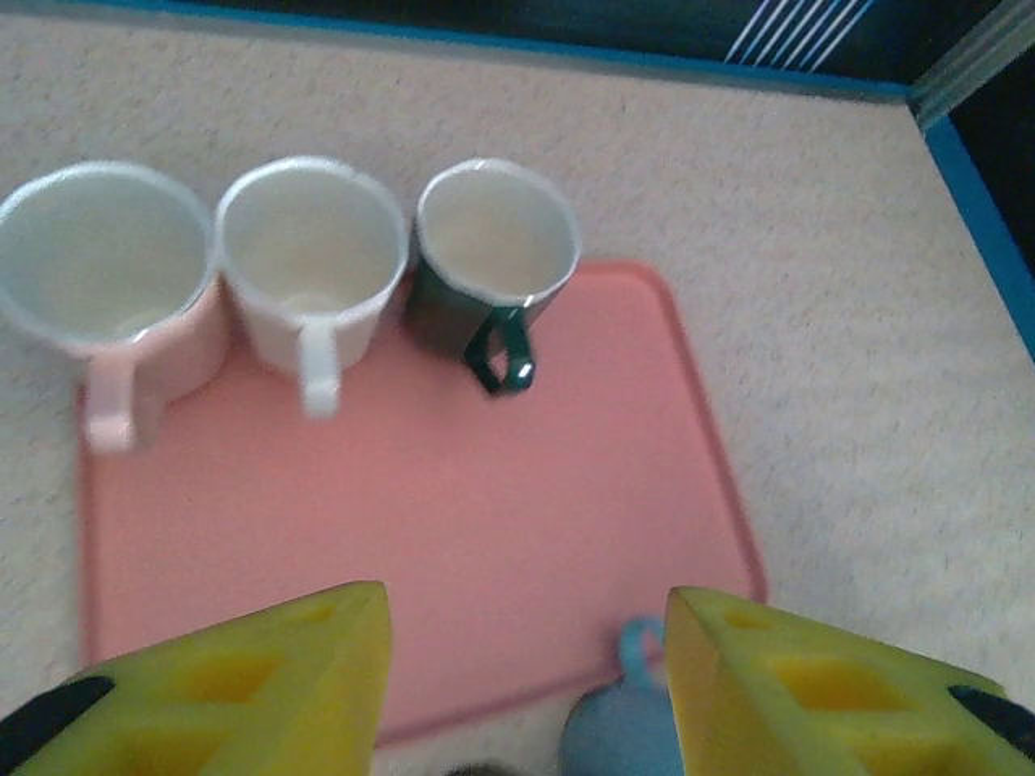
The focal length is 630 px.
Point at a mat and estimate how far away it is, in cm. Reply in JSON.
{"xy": [485, 534], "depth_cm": 37.0}
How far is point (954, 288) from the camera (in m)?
0.59
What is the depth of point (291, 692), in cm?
6.1
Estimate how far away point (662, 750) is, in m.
0.28
